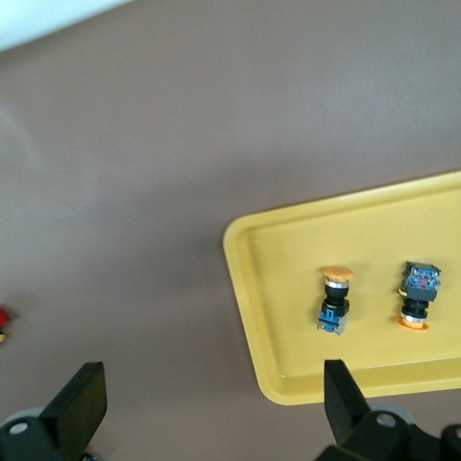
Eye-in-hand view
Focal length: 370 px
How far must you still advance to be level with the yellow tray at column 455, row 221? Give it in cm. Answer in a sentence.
Along the gripper's pointing direction, the yellow tray at column 455, row 221 lies ahead of the fingertips by 28.0 centimetres.
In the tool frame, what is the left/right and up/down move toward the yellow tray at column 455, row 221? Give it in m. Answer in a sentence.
To line the gripper up with the yellow tray at column 455, row 221 in its own frame, it should move 0.271 metres to the right and 0.040 metres up.
